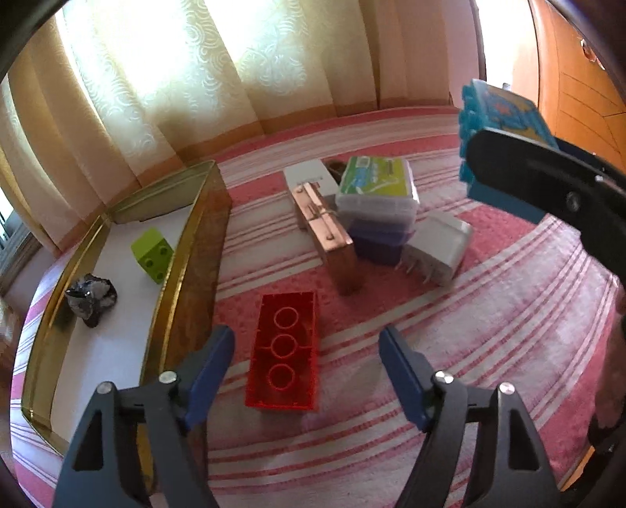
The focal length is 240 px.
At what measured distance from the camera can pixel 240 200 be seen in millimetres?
254

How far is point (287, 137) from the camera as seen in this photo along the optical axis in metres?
0.374

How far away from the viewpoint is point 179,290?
119mm

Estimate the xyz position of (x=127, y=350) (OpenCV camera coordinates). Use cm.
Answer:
(-14.0, 6.5, 14.1)

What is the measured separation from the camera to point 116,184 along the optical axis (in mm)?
326

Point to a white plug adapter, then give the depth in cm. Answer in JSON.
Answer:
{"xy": [438, 250], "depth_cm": 13.1}

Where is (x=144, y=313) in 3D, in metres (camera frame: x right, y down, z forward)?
(-0.134, 0.038, 0.163)

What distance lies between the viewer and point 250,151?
0.363 meters

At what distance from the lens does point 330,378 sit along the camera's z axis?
0.115 m

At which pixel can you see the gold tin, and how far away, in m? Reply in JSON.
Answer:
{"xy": [184, 250], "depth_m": 0.134}

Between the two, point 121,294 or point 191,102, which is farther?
point 191,102

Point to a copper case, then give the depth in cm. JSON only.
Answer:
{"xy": [327, 238], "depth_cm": 12.5}

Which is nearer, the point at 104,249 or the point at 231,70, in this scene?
the point at 104,249

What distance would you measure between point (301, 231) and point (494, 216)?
0.597 ft

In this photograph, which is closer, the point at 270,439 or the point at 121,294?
the point at 270,439

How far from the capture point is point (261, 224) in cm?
21.4

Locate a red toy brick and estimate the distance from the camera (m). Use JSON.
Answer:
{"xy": [286, 352], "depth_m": 0.113}

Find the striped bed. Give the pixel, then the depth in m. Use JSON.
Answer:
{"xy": [489, 332], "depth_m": 0.108}

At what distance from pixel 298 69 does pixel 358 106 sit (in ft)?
0.520

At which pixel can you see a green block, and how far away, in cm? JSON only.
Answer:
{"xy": [153, 250], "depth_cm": 16.5}

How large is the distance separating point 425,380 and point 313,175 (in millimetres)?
189

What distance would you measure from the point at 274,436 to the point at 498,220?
240 mm

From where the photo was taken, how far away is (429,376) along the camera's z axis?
2.74 inches
